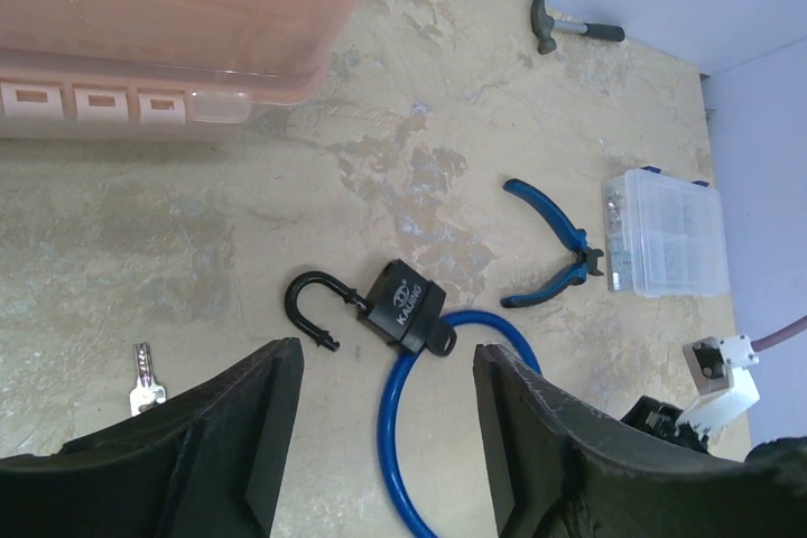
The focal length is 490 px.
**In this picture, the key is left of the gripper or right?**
Hmm, left.

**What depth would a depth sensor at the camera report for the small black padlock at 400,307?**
The camera is 34.2 cm from the small black padlock at 400,307.

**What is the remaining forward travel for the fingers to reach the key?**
Looks like 4.6 cm.

